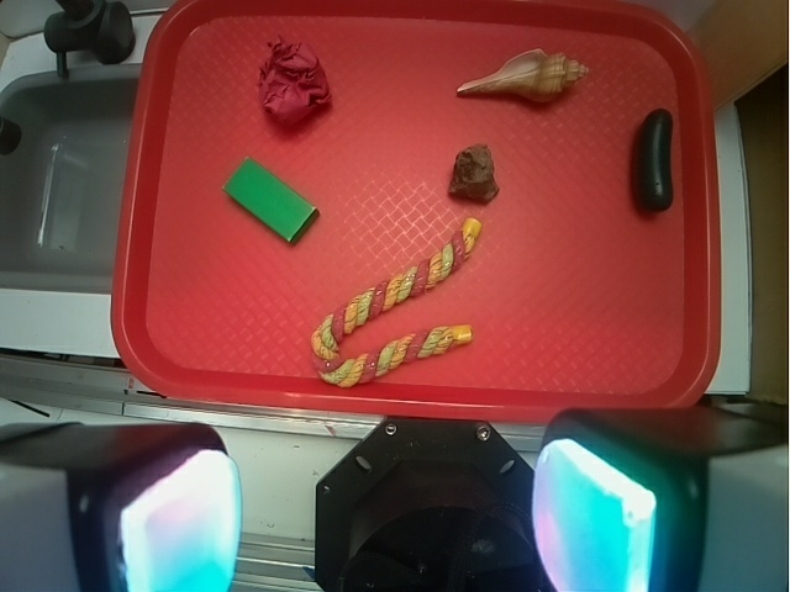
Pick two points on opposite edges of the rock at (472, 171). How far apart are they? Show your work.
Real size ≈ 2.6 cm
Edges: (454, 167), (494, 176)
Size in the image = √((494 − 454)² + (176 − 167)²) = 41 px
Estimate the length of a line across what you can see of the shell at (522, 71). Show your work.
Real size ≈ 3.0 cm
Edges: (520, 96), (524, 52)
Size in the image = √((524 − 520)² + (96 − 52)²) = 44 px
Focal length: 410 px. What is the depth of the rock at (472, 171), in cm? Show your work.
Depth = focal length × real size ÷ size in the image = 410 × 2.6 ÷ 41 = 26.0 cm
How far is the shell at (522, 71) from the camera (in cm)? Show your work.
Depth = focal length × real size ÷ size in the image = 410 × 3.0 ÷ 44 = 28.0 cm
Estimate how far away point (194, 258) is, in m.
0.28
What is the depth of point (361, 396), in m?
0.26
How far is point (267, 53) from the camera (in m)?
0.29
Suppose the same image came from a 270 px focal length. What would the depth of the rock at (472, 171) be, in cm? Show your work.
Depth = focal length × real size ÷ size in the image = 270 × 2.6 ÷ 41 = 17.1 cm
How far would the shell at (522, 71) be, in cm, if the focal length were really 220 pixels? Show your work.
Depth = focal length × real size ÷ size in the image = 220 × 3.0 ÷ 44 = 15.0 cm
